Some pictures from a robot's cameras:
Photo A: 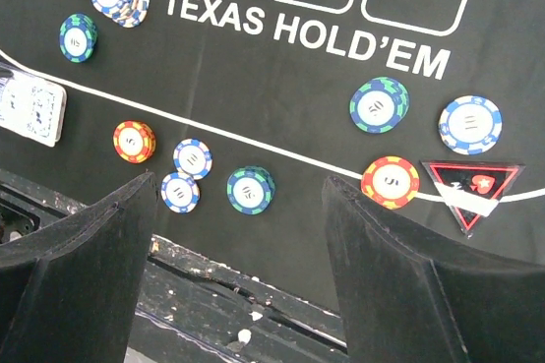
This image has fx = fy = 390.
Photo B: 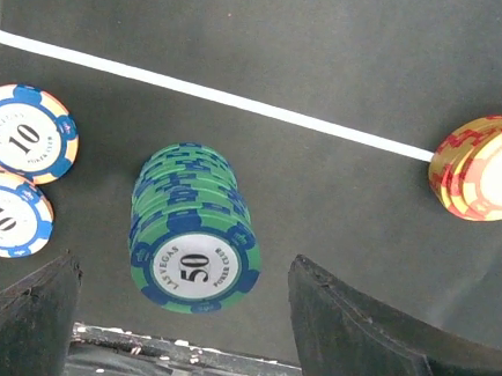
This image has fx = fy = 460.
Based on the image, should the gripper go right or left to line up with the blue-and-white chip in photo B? Left.
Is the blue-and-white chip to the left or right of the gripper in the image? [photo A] Right.
